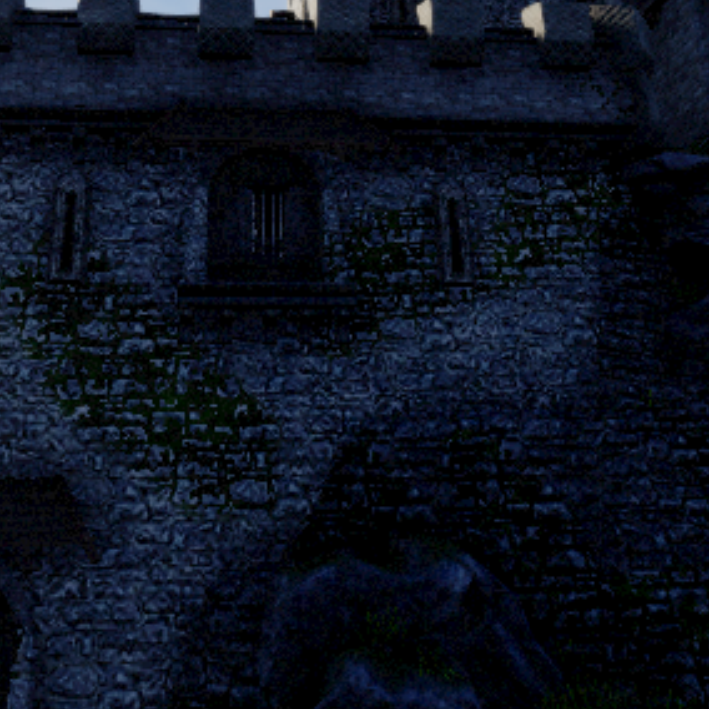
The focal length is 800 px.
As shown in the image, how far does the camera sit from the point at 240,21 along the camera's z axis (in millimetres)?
18835

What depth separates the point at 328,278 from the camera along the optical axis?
1894 centimetres

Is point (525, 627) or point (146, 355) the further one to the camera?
point (146, 355)

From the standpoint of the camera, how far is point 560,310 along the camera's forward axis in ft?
65.5

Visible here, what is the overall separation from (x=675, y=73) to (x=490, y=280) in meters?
9.41

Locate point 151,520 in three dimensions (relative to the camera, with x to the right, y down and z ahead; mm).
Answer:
(-4373, 3388, 17638)

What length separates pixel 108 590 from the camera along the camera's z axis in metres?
17.3

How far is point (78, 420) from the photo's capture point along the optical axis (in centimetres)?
1768

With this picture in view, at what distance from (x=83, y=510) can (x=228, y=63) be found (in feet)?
36.2

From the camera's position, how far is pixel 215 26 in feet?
61.3

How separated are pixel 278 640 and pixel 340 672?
1631 millimetres

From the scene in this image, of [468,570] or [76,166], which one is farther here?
[76,166]

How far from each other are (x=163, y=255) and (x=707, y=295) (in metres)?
13.1

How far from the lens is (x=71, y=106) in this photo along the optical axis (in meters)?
18.3

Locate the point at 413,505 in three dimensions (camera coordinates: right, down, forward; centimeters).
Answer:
(120, 307, 1815)

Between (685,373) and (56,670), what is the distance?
15254 millimetres

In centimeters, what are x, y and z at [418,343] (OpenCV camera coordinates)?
(146, -40, 1925)

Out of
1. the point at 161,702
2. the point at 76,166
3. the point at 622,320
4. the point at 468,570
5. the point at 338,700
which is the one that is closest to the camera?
the point at 338,700

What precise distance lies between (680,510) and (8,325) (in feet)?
50.8

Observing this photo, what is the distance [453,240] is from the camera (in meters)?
19.7

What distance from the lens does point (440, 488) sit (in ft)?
60.2

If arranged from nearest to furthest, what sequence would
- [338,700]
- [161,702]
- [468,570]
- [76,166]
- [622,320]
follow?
[338,700] < [468,570] < [161,702] < [76,166] < [622,320]

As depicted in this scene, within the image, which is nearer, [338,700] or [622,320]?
[338,700]
